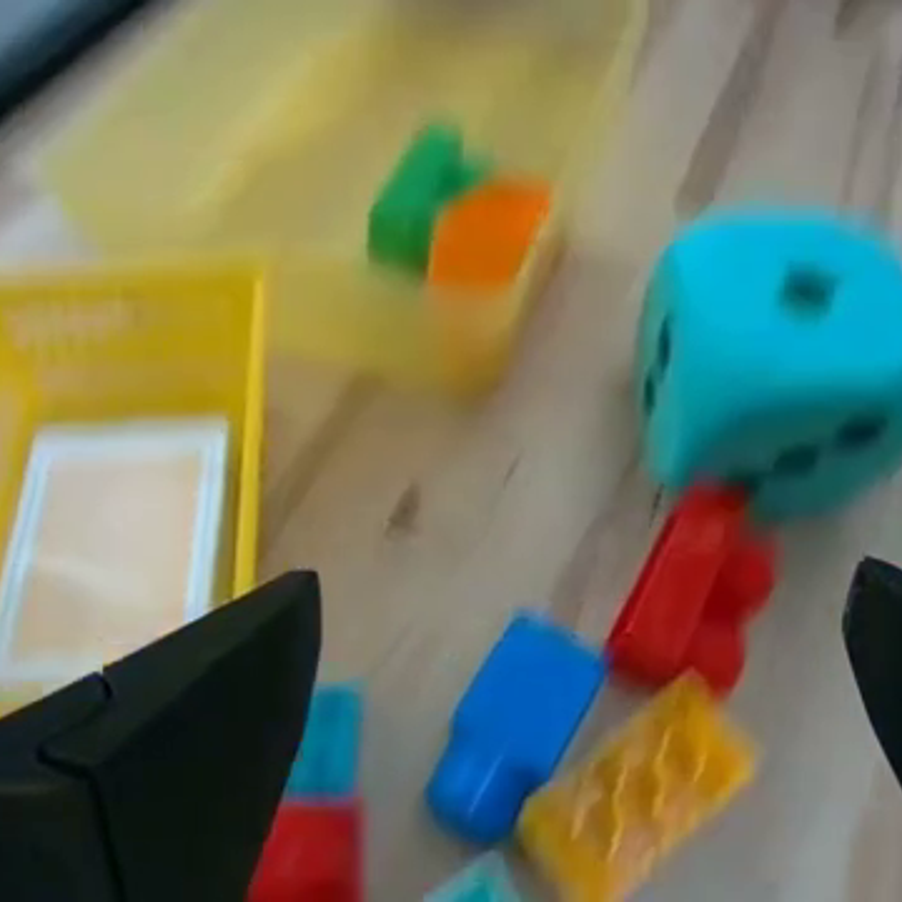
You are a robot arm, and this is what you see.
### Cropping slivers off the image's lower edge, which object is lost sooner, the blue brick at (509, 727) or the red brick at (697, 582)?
The blue brick

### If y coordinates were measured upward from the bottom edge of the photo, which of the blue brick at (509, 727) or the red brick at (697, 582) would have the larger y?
The red brick

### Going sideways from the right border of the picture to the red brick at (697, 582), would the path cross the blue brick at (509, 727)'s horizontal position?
No

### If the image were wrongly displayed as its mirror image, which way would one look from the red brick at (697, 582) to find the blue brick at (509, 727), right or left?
Right

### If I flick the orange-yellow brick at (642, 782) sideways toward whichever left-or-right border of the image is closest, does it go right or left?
Right

